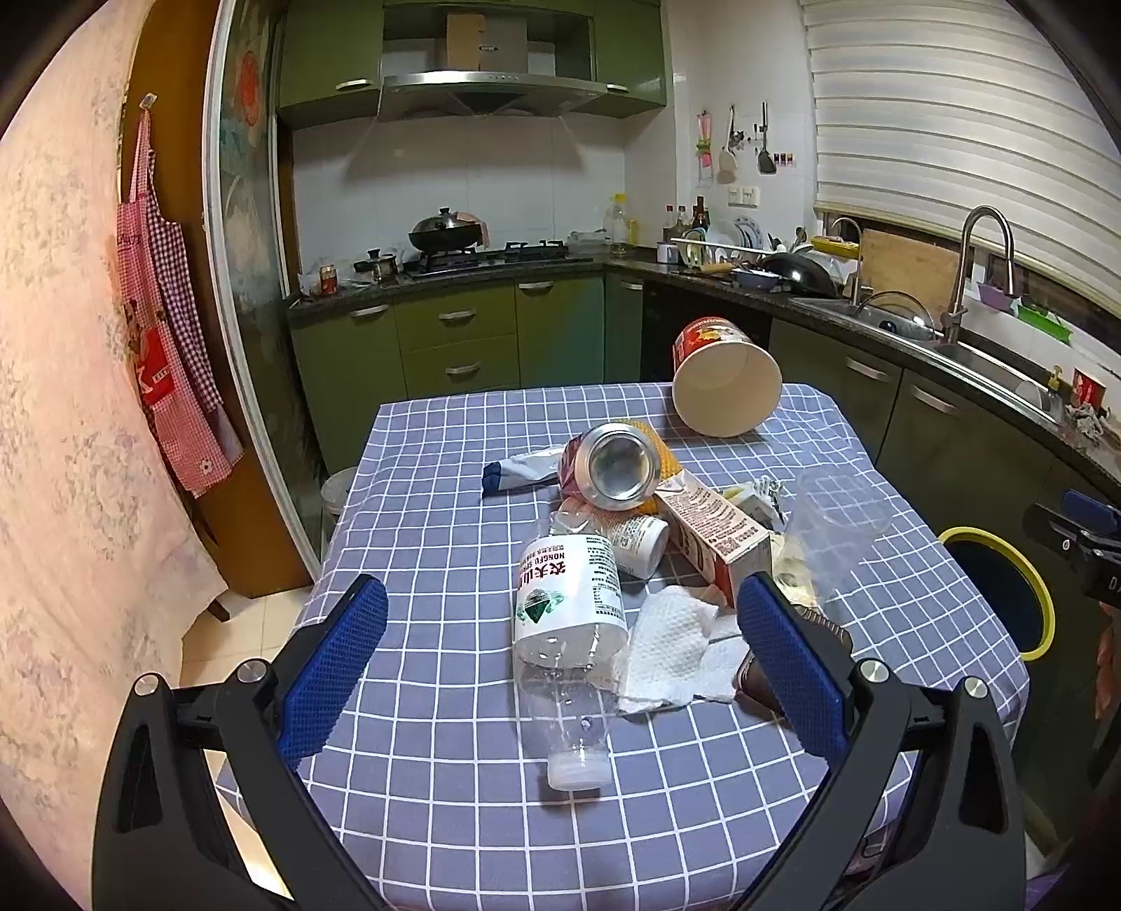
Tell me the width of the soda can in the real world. Something like 6.7 centimetres.
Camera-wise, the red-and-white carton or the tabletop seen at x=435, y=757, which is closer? Closer: the tabletop
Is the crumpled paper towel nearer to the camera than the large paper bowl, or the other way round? the crumpled paper towel
